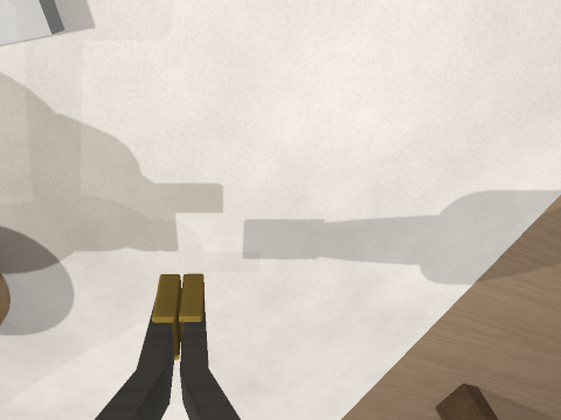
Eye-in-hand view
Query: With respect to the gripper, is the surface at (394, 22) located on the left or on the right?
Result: right
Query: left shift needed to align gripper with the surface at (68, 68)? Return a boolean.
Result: True
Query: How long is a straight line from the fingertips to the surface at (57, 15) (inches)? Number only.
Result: 3.2
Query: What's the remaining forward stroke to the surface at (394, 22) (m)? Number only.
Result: 0.027
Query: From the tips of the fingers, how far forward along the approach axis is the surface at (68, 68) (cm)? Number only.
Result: 2.8
